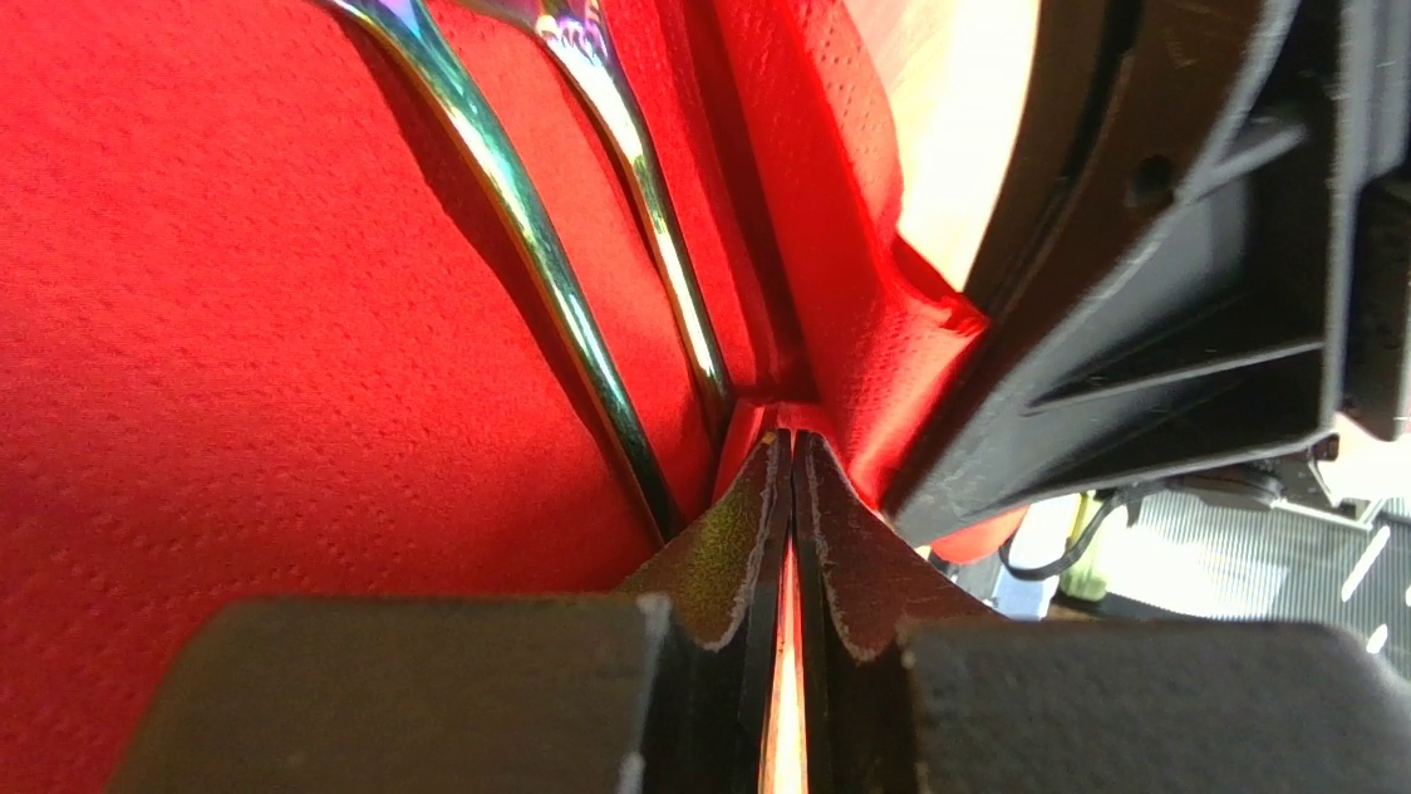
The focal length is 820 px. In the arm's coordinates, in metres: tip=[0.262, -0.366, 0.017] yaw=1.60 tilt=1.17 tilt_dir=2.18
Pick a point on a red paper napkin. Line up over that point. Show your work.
Red paper napkin: at (226, 303)
Going straight down, the gripper lands at: (753, 444)
Gap right in the image ≈ -0.083 m
Gap up in the image ≈ 0.048 m
Image right, in the arm's axes = (cos(yaw), sin(yaw)) = (cos(1.60), sin(1.60)) = (-0.029, 1.000)
Image up, in the arm's axes = (-sin(yaw), cos(yaw)) = (-1.000, -0.029)
Move = gap right × image right + gap up × image up = -0.083 × (-0.029, 1.000) + 0.048 × (-1.000, -0.029) = (-0.046, -0.084) m
Goal = tip + move = (0.262, -0.366) + (-0.046, -0.084) = (0.216, -0.450) m
Distance to move = √((-0.046)² + (-0.084)²) = 0.096 m
Lined up already (within 0.02 m)? 0.096 ≥ 0.02, so no
